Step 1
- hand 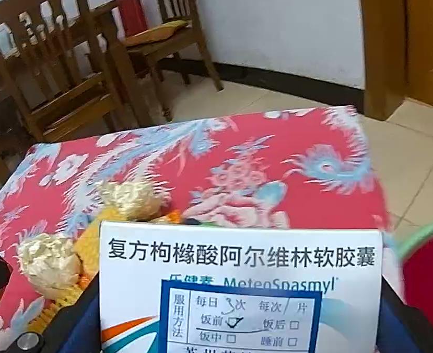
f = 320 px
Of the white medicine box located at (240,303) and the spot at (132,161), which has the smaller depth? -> white medicine box located at (240,303)
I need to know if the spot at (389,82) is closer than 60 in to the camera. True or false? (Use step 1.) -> true
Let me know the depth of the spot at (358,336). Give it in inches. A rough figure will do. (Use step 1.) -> 3
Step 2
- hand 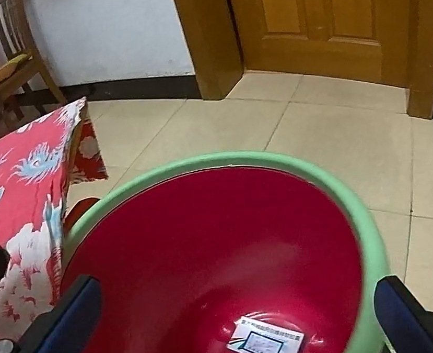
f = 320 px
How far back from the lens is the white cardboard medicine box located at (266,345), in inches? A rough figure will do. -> 14
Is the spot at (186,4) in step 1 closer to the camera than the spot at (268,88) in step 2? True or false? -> false
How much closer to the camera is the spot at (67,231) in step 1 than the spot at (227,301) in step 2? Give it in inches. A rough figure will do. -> 2
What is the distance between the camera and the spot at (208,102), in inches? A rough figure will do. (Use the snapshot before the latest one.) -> 72
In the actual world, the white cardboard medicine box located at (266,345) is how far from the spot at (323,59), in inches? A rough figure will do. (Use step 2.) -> 50
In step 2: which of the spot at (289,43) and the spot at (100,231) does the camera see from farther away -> spot at (289,43)
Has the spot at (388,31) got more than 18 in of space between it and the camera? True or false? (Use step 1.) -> true
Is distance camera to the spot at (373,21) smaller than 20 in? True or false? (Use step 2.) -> false
